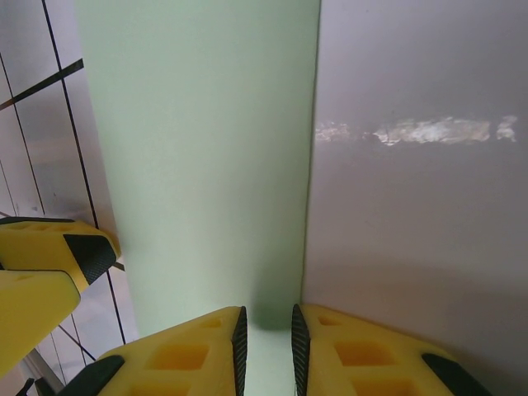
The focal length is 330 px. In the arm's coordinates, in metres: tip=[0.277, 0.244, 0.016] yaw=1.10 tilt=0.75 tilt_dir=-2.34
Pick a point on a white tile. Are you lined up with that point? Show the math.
White tile: at (26, 47)
Spot straight below the gripper: (281, 314)
Offset right in the picture ≈ -0.181 m
Offset up in the picture ≈ 0.098 m
Picture right, in the arm's axes = (cos(yaw), sin(yaw)) = (cos(1.10), sin(1.10)) = (0.454, 0.891)
Picture up, in the arm's axes = (-sin(yaw), cos(yaw)) = (-0.891, 0.454)
Move = offset right × picture right + offset up × picture up = -0.181 × (0.454, 0.891) + 0.098 × (-0.891, 0.454) = (-0.169, -0.117) m
New position = tip + move = (0.277, 0.244) + (-0.169, -0.117) = (0.108, 0.127) m
Distance to move = √((-0.169)² + (-0.117)²) = 0.206 m
Lined up (within 0.02 m)? 0.206 ≥ 0.02, so no
